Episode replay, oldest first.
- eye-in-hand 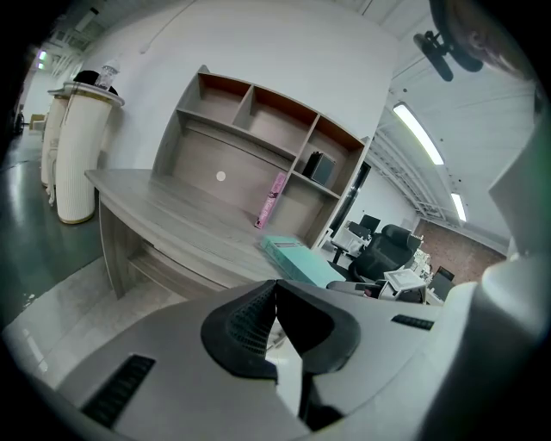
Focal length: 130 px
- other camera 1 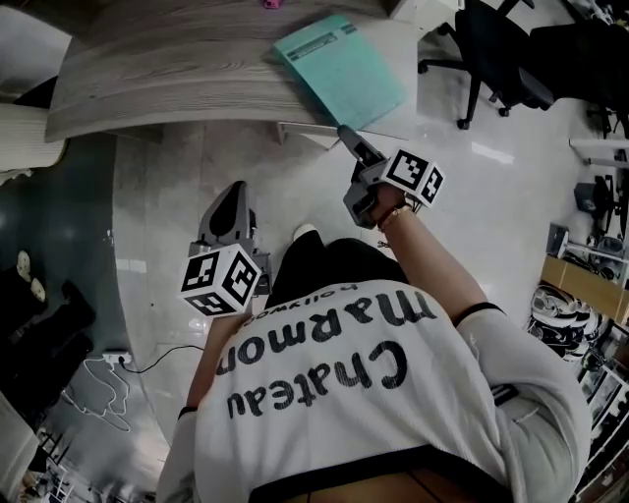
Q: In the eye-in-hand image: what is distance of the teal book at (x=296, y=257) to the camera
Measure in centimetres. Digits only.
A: 36.1
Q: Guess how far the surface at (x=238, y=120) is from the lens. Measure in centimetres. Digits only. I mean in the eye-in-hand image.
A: 46.6
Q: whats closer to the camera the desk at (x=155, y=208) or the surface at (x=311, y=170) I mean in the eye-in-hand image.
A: desk at (x=155, y=208)
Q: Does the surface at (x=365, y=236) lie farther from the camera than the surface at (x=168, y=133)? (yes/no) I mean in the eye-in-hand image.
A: Yes
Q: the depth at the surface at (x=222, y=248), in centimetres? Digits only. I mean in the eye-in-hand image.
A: 29.8
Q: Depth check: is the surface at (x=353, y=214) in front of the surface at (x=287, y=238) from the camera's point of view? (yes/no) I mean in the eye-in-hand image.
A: No
